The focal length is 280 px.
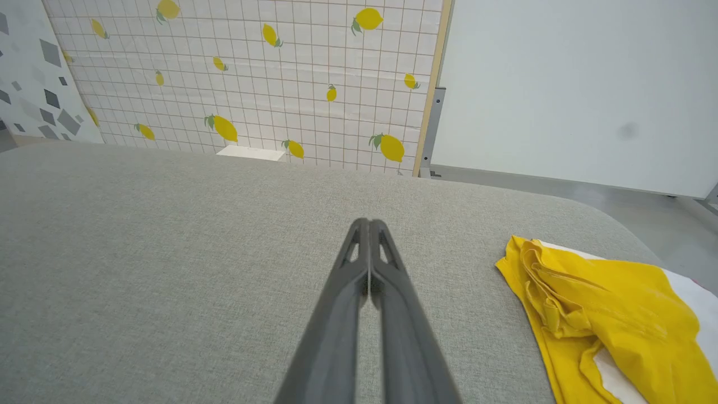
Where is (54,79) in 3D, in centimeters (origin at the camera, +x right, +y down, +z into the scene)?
(-110.6, -44.0, 93.1)

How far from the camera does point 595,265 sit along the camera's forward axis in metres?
0.24

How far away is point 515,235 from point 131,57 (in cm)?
117.8

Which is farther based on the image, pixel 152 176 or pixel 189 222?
pixel 152 176

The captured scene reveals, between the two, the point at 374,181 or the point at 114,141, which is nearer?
the point at 374,181

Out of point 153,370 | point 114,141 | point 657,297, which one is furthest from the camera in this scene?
point 114,141

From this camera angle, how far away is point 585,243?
33.8 centimetres

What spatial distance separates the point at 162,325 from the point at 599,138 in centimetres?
128.3

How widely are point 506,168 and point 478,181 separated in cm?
10.9

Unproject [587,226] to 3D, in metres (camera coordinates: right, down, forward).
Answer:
(0.307, 0.034, 0.371)

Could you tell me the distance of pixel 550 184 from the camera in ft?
3.55

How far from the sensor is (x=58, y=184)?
0.35 meters

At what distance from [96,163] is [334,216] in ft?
1.27

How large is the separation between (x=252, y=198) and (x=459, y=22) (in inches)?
33.42

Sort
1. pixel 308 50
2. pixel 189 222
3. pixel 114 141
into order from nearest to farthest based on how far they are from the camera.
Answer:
pixel 189 222 < pixel 308 50 < pixel 114 141

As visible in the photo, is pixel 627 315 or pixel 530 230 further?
pixel 530 230

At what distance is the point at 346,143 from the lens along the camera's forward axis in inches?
36.26

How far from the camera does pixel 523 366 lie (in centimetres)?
20.3

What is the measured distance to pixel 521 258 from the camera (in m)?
0.27

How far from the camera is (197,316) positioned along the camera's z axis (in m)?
0.21

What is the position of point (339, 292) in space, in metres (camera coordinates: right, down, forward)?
(-0.006, 0.024, 0.073)

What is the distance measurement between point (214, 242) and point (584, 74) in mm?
1126

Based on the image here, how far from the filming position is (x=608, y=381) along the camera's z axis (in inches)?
7.36
